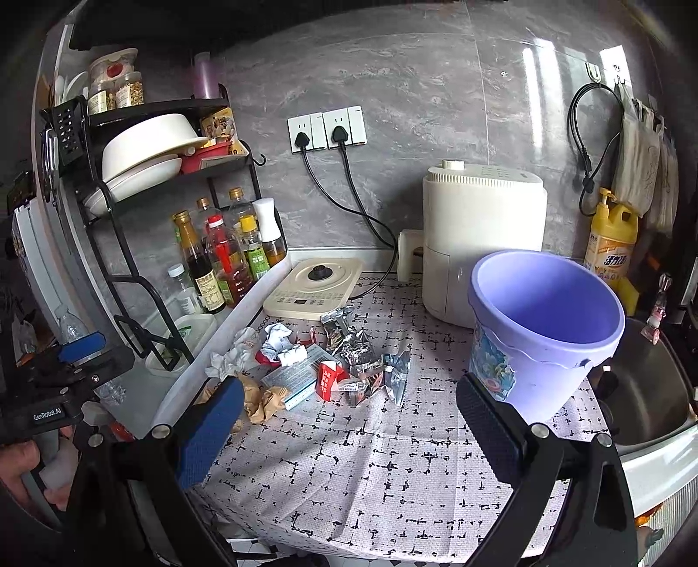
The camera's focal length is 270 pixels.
Operator: How far into the scene is pixel 287,212, counting from the camera?
Robot: Around 65.6 centimetres.
Operator: I want to know how far pixel 574,331 is from the camera.
Robot: Around 26.7 centimetres.
Operator: Which is the closer of the two, pixel 258,168 or pixel 145,204?
Robot: Pixel 145,204.
Operator: How far is pixel 565,369 located from pixel 258,168?
Robot: Around 71.9 centimetres.
Operator: Checking: how far is pixel 297,95 from my camera right now?
Robot: Around 47.3 centimetres.
Operator: Need depth of pixel 565,369 from the camera.
Robot: Around 17.2 centimetres.
